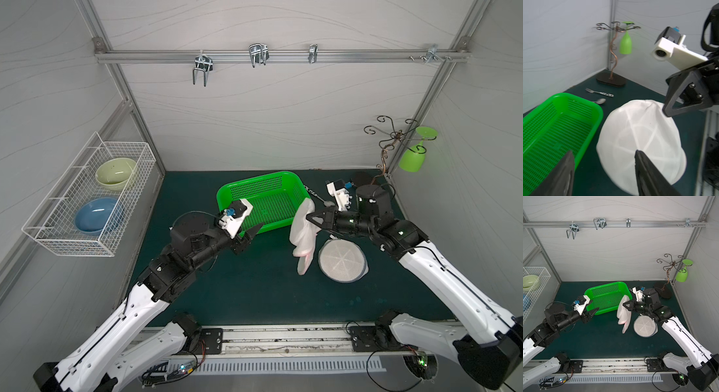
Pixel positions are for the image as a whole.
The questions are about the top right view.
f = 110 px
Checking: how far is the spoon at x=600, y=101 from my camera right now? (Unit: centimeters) Looks like 61.0 cm.
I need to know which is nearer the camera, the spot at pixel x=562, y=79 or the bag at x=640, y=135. The bag at x=640, y=135, I think.
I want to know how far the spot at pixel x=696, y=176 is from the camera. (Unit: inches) Estimated at 17.2 in.
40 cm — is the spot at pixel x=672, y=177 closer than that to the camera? Yes.
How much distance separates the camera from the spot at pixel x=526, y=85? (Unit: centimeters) 46.3 cm, roughly.
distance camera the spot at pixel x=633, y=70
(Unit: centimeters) About 86.4 cm.
